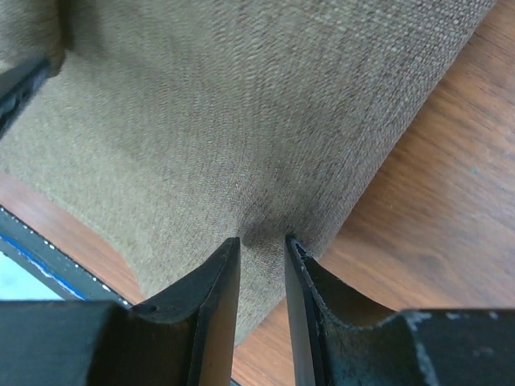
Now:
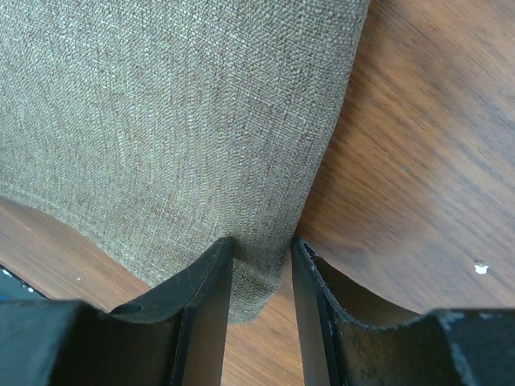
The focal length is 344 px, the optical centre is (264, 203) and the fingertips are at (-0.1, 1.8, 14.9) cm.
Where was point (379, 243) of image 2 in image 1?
[452, 249]
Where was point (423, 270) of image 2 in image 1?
[506, 277]
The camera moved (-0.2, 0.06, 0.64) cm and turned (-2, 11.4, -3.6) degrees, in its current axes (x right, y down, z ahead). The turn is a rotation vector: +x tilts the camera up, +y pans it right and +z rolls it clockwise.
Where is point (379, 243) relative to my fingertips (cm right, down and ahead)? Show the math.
Match in image 1: (452, 249)
Lens distortion: small, but the parallax is too slight for a reliable depth
Depth ≈ 13.4 cm
Right of the camera = (x − centre x) × depth / focal length = (379 − 264) × 13.4 / 344 = 4.5 cm
Down from the camera = (y − centre y) × depth / focal length = (243 − 203) × 13.4 / 344 = 1.6 cm
Offset = (right, down, depth) − fingertips = (4.5, 1.6, 13.4) − (-0.1, 1.8, 14.9) = (4.6, -0.2, -1.5) cm
Between the fingers? maybe
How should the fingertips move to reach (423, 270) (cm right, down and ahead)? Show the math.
Match in image 1: (506, 277)
Lens distortion: small
Corrected for the turn = (506, 277) rotated by (2, -11.4, 3.6) degrees = (410, 269)
Parallax in x = 410 − 423 = -13 px
Pixels from centre = 410 − 264 = 146 px
Depth = (focal length × move right − pixels from centre × move ahead) / parallax = (344 × (-0.2) − 146 × 0.64) / (-13) = (-68.8 − 93.44) / (-13) = -162.24 / (-13) = 12.5 cm
Right of the camera = (x − centre x) × depth / focal length = (423 − 264) × 12.5 / 344 = 5.8 cm
Down from the camera = (y − centre y) × depth / focal length = (270 − 203) × 12.5 / 344 = 2.4 cm
Offset = (right, down, depth) − fingertips = (5.8, 2.4, 12.5) − (-0.1, 1.8, 14.9) = (5.9, 0.6, -2.4) cm
Between the fingers? no
